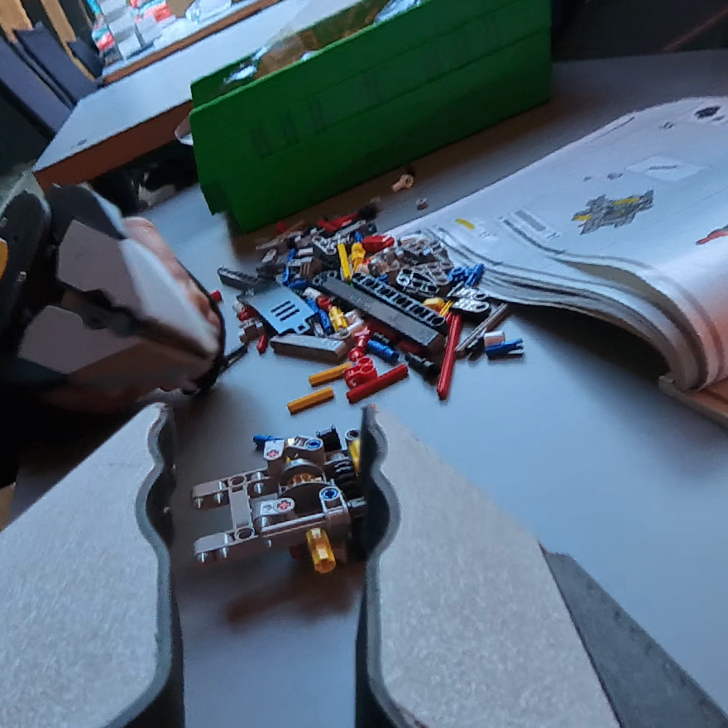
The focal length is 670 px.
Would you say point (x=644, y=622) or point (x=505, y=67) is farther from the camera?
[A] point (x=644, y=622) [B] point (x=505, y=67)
[B] point (x=505, y=67)
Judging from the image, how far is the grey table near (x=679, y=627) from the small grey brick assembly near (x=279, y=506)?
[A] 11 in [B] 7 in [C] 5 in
[C] 5 in
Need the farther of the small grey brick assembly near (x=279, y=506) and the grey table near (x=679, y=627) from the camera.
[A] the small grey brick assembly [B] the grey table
[A] the small grey brick assembly
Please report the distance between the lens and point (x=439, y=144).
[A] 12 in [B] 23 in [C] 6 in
[B] 23 in
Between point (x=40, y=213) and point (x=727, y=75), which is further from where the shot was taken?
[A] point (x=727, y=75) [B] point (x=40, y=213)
[A] point (x=727, y=75)
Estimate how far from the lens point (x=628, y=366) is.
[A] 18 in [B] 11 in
[B] 11 in
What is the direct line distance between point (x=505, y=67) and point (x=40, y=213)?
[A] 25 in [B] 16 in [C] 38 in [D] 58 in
[B] 16 in
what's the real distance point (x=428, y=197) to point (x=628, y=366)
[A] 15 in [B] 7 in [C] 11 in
[C] 11 in
